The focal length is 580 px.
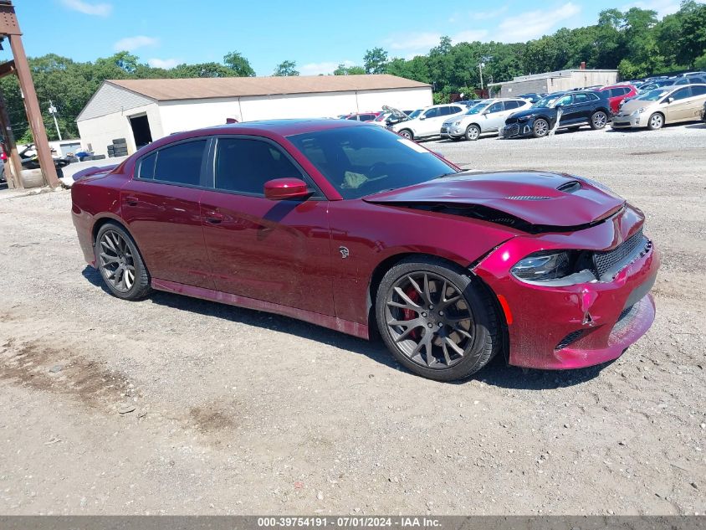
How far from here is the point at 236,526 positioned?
8.34ft

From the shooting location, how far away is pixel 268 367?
4024 millimetres

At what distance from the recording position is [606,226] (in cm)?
340

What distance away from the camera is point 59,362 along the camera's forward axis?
14.7 feet

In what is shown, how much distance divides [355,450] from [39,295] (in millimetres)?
4800

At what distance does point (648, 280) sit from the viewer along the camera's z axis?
137 inches

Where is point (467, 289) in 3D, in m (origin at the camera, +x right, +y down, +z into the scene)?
(0.65, 0.14, 3.26)

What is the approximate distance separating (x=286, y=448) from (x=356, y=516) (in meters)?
0.67

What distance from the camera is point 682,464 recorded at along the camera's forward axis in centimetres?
264

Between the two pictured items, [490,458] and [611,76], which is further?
[611,76]

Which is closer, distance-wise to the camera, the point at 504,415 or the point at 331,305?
the point at 504,415

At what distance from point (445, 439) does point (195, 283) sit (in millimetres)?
2742

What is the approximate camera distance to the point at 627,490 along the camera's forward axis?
2527 mm

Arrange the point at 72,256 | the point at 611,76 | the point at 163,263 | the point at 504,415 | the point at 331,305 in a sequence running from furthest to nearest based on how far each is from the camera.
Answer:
the point at 611,76 > the point at 72,256 > the point at 163,263 > the point at 331,305 > the point at 504,415

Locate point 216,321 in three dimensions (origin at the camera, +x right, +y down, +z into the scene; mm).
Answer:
(-1196, 490, 5032)

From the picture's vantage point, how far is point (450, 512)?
8.23ft

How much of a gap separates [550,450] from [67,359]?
3631mm

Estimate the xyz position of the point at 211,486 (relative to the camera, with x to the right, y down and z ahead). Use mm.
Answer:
(-698, 1086, 2833)

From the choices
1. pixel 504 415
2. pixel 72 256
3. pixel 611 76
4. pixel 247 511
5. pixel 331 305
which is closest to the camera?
pixel 247 511

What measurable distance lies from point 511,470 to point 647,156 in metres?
12.3

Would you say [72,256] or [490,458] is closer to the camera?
[490,458]

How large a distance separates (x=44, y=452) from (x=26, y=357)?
1682mm

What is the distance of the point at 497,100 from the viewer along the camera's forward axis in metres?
26.3
